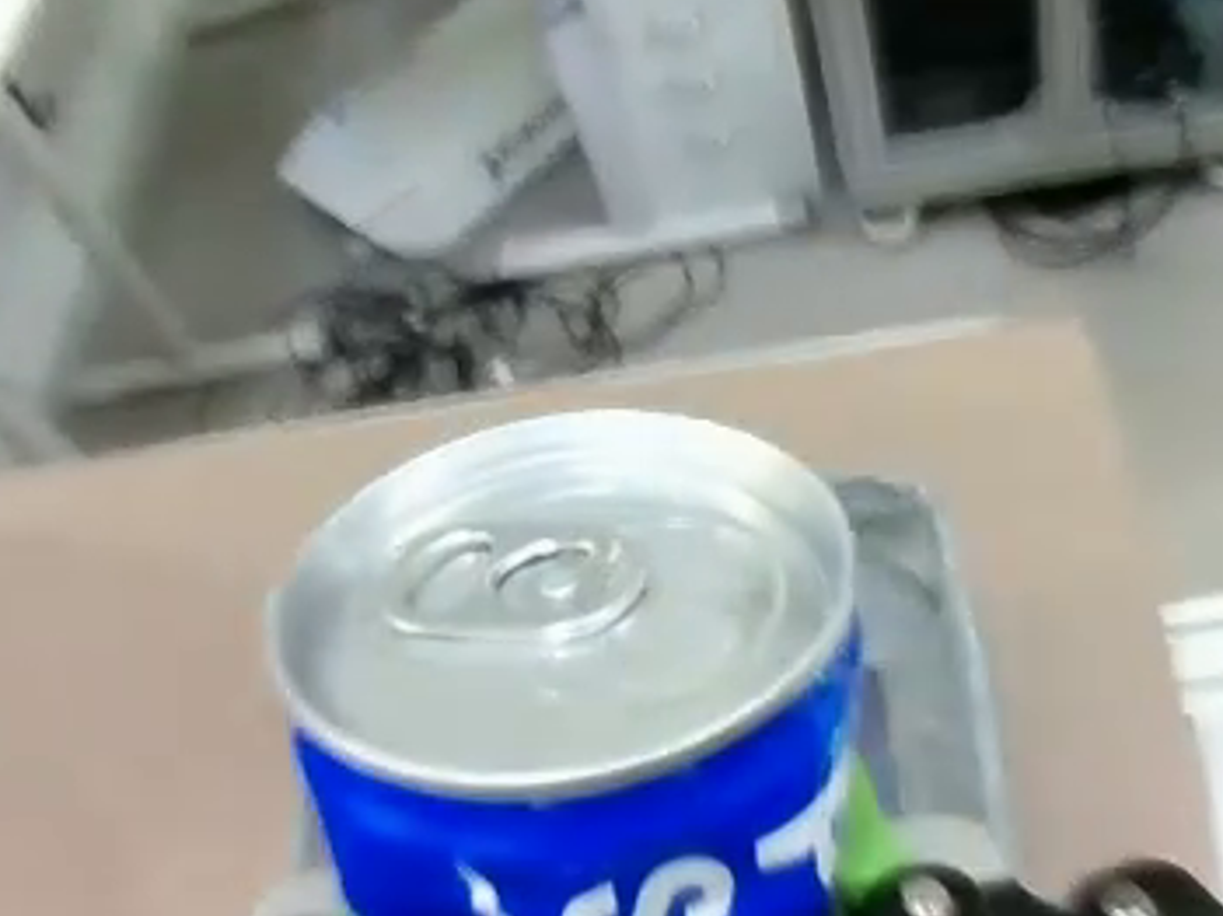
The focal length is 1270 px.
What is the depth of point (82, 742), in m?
0.535
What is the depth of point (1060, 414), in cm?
50.1
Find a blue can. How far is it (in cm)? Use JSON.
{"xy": [578, 788], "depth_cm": 9.4}
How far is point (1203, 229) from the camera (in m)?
1.578
